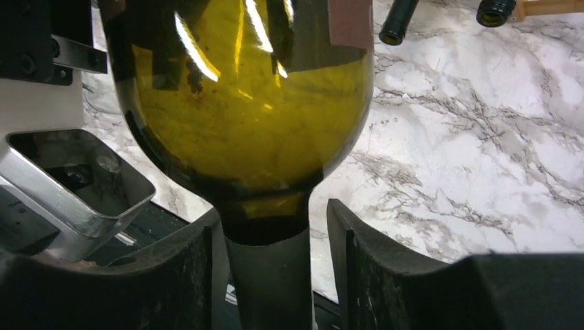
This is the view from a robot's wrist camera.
How far sideways must you move the gripper to be aligned with the wine bottle? I need it in centimetres. Leave out the unit. Count right as positive. -0.7
depth from camera for the wine bottle
I need it in centimetres. Leave out the unit. 7.2
